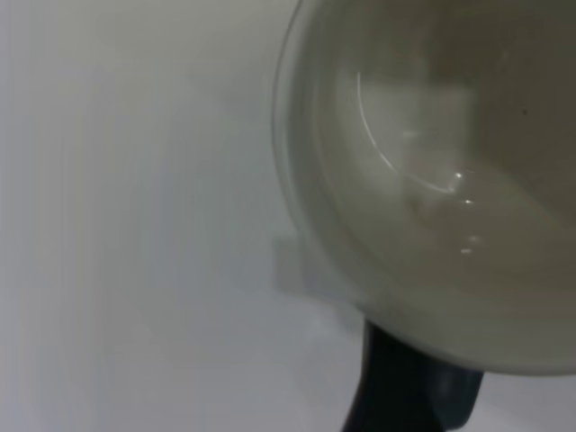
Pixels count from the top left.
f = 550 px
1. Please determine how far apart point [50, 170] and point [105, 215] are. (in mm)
The straight-line distance between point [50, 170] and point [105, 215] is 27 mm.
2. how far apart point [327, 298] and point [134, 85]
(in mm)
The estimated distance from point [134, 85] to point [327, 298] is 103 mm.
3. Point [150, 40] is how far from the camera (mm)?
Along the camera's viewing axis, point [150, 40] is 189 mm out.
